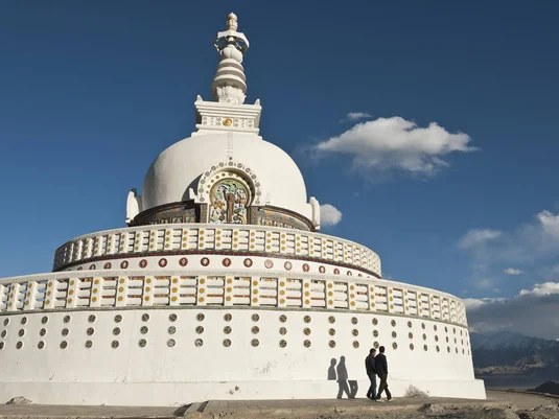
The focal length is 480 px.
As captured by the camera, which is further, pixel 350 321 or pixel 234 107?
pixel 234 107

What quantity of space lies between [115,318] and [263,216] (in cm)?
808

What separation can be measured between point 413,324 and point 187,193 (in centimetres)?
1010

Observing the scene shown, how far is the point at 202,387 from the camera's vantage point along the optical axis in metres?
10.6

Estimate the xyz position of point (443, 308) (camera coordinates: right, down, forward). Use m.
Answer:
(4.92, 2.98, 14.49)

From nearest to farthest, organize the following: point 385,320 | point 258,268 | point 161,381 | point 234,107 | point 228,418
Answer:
point 228,418
point 161,381
point 385,320
point 258,268
point 234,107

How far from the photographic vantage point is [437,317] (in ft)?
46.3

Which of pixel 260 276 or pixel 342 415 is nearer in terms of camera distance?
pixel 342 415

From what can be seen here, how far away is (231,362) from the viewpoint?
11147 mm

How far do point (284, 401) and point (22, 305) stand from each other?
741 cm

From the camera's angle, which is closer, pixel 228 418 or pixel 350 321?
pixel 228 418

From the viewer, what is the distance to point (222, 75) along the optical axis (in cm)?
2647

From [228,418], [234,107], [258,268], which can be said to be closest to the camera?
[228,418]

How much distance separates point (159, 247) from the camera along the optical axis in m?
16.1

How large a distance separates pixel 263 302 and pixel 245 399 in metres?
2.35

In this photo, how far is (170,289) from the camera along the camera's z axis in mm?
11802

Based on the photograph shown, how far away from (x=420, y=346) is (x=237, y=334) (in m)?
5.14

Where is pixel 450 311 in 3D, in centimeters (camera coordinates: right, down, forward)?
(526, 314, 1481)

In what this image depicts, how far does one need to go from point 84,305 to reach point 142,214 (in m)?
8.40

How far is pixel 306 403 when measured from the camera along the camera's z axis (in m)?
8.90

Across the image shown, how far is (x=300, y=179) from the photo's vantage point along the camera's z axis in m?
21.5

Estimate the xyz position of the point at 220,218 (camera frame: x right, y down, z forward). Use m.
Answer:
(-2.22, 0.36, 18.28)

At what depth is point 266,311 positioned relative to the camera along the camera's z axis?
11773 mm
